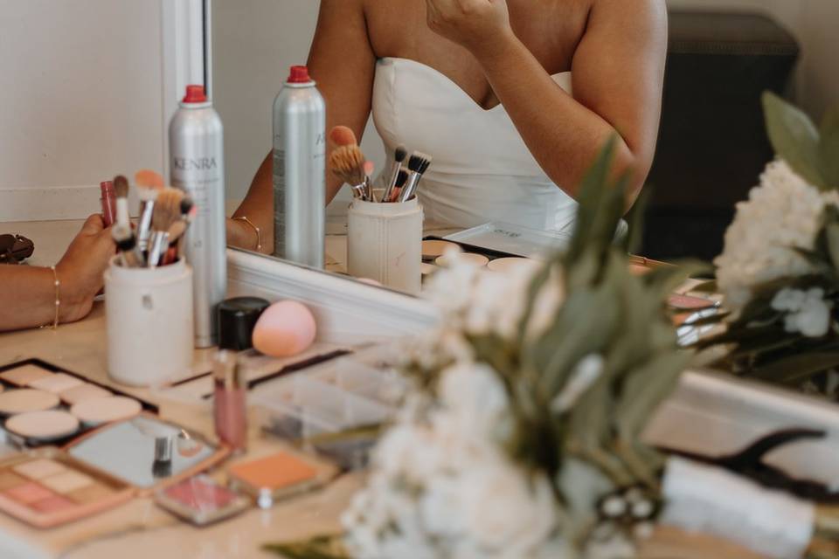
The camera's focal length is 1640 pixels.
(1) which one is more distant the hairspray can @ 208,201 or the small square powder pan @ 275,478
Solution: The hairspray can is further.
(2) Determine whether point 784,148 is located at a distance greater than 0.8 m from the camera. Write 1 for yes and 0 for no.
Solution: 1
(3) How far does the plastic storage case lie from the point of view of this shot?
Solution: 1.30 m or so.
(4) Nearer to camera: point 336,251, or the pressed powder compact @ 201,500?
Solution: The pressed powder compact @ 201,500, I think.
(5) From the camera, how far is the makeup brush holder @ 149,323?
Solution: It's 1.40 m away.
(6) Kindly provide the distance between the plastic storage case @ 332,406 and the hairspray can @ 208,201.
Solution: My estimate is 0.26 m.
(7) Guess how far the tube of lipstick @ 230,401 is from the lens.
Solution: Looks like 1.29 m.
